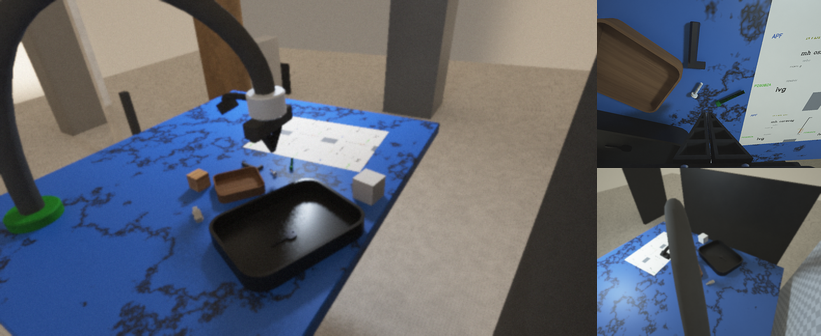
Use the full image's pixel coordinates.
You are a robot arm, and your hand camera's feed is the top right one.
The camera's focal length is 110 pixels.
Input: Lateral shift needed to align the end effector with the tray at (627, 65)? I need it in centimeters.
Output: Around 9.1 centimeters left.
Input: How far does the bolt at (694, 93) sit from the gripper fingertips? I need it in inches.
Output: 1.8 inches, roughly.
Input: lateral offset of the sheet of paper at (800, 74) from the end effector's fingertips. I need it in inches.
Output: Probably 5.1 inches right.
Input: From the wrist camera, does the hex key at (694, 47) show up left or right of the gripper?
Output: Easy: left.
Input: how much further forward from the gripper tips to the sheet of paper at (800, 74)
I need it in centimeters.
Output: Approx. 5.1 centimeters.
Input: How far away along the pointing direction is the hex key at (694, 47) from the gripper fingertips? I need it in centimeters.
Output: Still 3.9 centimeters.
